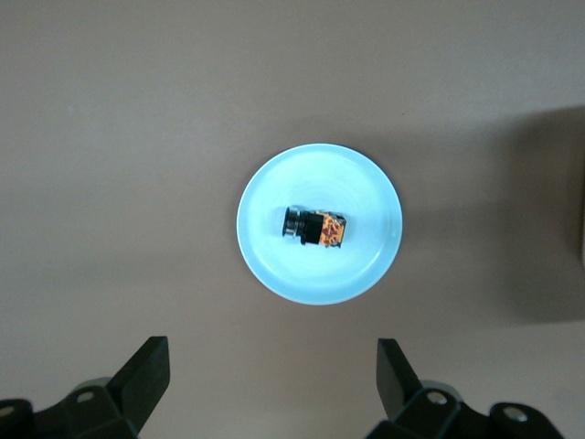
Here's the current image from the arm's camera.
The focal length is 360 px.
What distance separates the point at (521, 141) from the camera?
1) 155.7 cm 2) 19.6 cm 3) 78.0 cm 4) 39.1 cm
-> 4)
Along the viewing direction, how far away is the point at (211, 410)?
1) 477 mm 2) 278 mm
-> 1)
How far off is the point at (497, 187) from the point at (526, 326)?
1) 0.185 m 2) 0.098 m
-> 1)
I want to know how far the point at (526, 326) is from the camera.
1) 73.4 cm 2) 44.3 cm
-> 2)
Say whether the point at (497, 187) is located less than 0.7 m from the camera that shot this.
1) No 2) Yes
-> 2)
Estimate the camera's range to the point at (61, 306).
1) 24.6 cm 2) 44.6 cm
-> 2)
